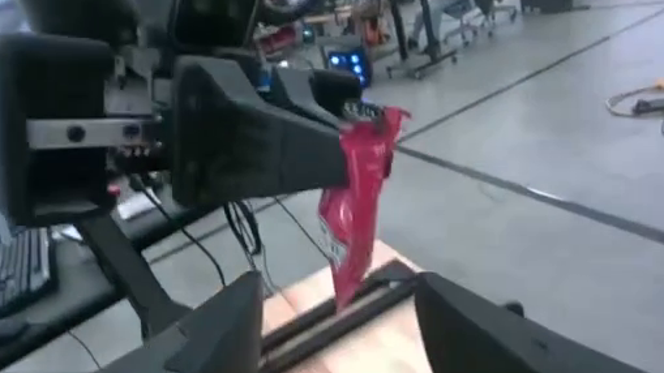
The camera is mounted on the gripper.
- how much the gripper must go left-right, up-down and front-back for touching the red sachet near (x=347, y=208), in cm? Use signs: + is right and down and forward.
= [0.7, -0.3, 4.8]
